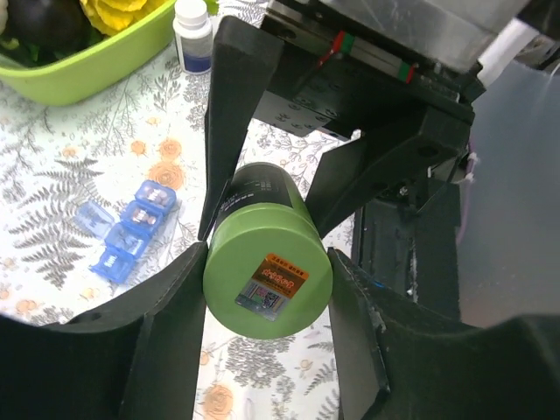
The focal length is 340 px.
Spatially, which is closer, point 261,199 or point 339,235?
point 261,199

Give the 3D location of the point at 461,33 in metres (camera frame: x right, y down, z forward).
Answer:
(0.039, -0.037, 0.070)

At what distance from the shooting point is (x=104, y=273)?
336 mm

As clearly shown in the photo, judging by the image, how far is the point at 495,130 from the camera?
516 mm

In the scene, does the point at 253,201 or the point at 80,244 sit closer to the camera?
the point at 253,201

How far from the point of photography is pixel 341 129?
19.6 centimetres

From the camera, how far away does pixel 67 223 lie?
0.375m

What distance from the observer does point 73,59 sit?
37.2 cm

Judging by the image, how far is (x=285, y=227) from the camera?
123 mm

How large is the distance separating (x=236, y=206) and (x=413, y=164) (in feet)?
0.251

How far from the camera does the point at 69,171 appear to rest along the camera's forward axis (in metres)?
0.402

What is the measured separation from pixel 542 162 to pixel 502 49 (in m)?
0.263

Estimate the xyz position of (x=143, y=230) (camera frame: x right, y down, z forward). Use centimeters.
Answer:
(-13.8, 1.8, 36.4)

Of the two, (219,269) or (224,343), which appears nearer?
(219,269)

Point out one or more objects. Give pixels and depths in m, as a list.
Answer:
- small white bottle [193, 36]: 0.432 m
- containers [129, 231]: 0.364 m

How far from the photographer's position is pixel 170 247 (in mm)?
378

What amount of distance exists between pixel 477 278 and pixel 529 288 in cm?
6.8
